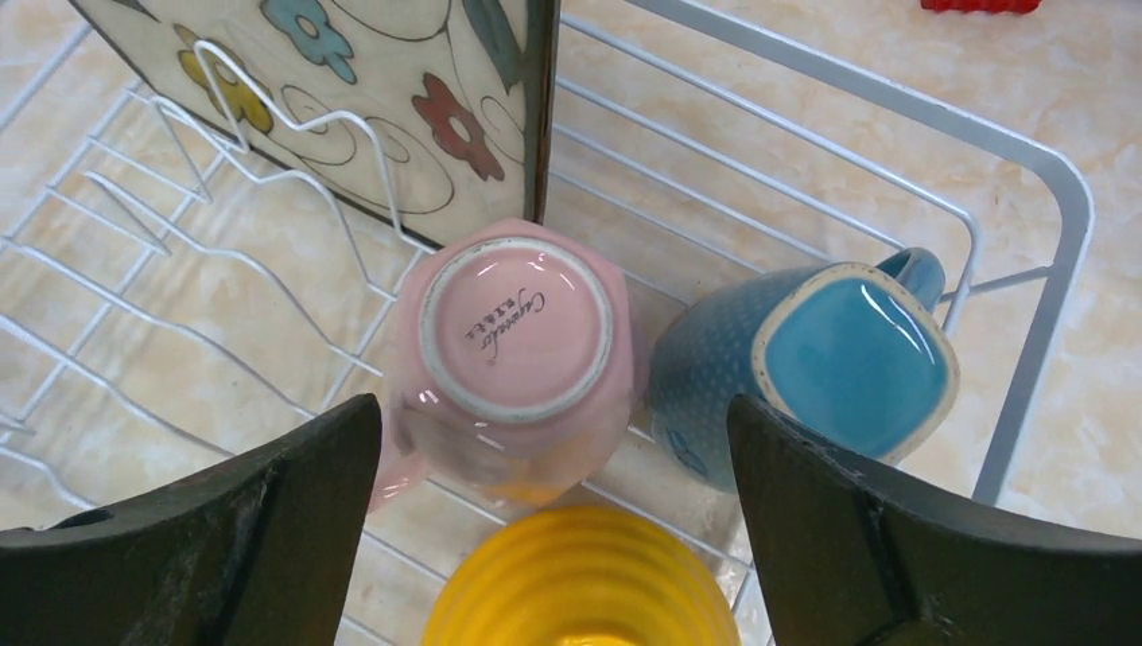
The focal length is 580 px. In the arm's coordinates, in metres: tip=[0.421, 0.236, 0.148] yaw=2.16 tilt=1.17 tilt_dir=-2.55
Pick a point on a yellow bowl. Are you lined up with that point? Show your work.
Yellow bowl: at (581, 578)
Going straight down, the gripper lands at: (555, 407)
Error right in the picture ~ 0.007 m
Error up in the picture ~ -0.048 m
Picture right, in the arm's axes = (cos(yaw), sin(yaw)) = (cos(2.16), sin(2.16)) = (-0.556, 0.831)
Picture up, in the arm's axes = (-sin(yaw), cos(yaw)) = (-0.831, -0.556)
Move = error right * picture right + error up * picture up = 0.007 * (-0.556, 0.831) + (-0.048) * (-0.831, -0.556) = (0.036, 0.033) m
Target = tip + move = (0.421, 0.236) + (0.036, 0.033) = (0.457, 0.269) m
Length of the move = sqrt(0.036**2 + 0.033**2) = 0.049 m
Lined up (within 0.02 m)? 0.049 >= 0.02, so no
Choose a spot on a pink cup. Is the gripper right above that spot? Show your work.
Pink cup: at (517, 349)
Going straight down, the gripper lands at: (555, 407)
Error right in the picture ~ -0.010 m
Error up in the picture ~ 0.012 m
Picture right, in the arm's axes = (cos(yaw), sin(yaw)) = (cos(2.16), sin(2.16)) = (-0.556, 0.831)
Picture up, in the arm's axes = (-sin(yaw), cos(yaw)) = (-0.831, -0.556)
Move = error right * picture right + error up * picture up = -0.010 * (-0.556, 0.831) + 0.012 * (-0.831, -0.556) = (-0.004, -0.015) m
Target = tip + move = (0.421, 0.236) + (-0.004, -0.015) = (0.417, 0.221) m
Length of the move = sqrt((-0.004)**2 + (-0.015)**2) = 0.016 m
Lined up (within 0.02 m)? 0.016 < 0.02, so yes
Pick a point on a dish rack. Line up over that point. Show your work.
Dish rack: at (128, 216)
Going straight down, the gripper lands at: (555, 407)
Error right in the picture ~ -0.220 m
Error up in the picture ~ 0.113 m
Picture right, in the arm's axes = (cos(yaw), sin(yaw)) = (cos(2.16), sin(2.16)) = (-0.556, 0.831)
Picture up, in the arm's axes = (-sin(yaw), cos(yaw)) = (-0.831, -0.556)
Move = error right * picture right + error up * picture up = -0.220 * (-0.556, 0.831) + 0.113 * (-0.831, -0.556) = (0.028, -0.246) m
Target = tip + move = (0.421, 0.236) + (0.028, -0.246) = (0.449, -0.010) m
Length of the move = sqrt(0.028**2 + (-0.246)**2) = 0.248 m
Lined up to begin with (within 0.02 m)? 0.248 >= 0.02, so no
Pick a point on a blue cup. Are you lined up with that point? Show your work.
Blue cup: at (819, 339)
Going straight down, the gripper lands at: (555, 407)
Error right in the picture ~ 0.067 m
Error up in the picture ~ 0.018 m
Picture right, in the arm's axes = (cos(yaw), sin(yaw)) = (cos(2.16), sin(2.16)) = (-0.556, 0.831)
Picture up, in the arm's axes = (-sin(yaw), cos(yaw)) = (-0.831, -0.556)
Move = error right * picture right + error up * picture up = 0.067 * (-0.556, 0.831) + 0.018 * (-0.831, -0.556) = (-0.052, 0.046) m
Target = tip + move = (0.421, 0.236) + (-0.052, 0.046) = (0.369, 0.282) m
Length of the move = sqrt((-0.052)**2 + 0.046**2) = 0.069 m
Lined up (within 0.02 m)? 0.069 >= 0.02, so no
